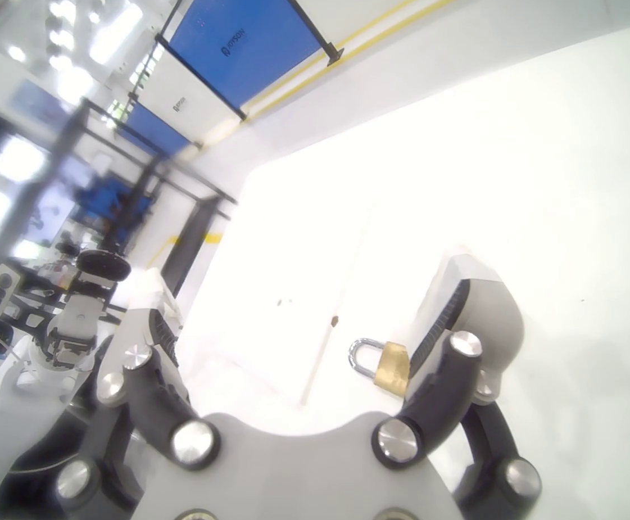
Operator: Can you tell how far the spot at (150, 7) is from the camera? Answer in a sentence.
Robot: The spot at (150, 7) sits about 101.4 inches away.
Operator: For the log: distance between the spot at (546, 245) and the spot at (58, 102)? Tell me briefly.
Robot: Roughly 186.8 inches in a straight line.
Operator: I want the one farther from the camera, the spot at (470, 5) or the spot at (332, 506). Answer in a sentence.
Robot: The farther one is the spot at (470, 5).
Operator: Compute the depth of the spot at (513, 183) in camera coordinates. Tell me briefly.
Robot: Looks like 10.6 inches.
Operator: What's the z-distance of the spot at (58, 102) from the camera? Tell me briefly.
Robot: 118.0 inches or so.
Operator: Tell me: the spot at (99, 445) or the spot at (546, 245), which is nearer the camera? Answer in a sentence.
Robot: The nearer one is the spot at (99, 445).
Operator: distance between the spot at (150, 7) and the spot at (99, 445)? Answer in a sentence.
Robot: It's about 158.7 inches.
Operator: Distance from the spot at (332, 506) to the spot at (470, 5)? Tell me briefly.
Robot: Close to 86.5 inches.
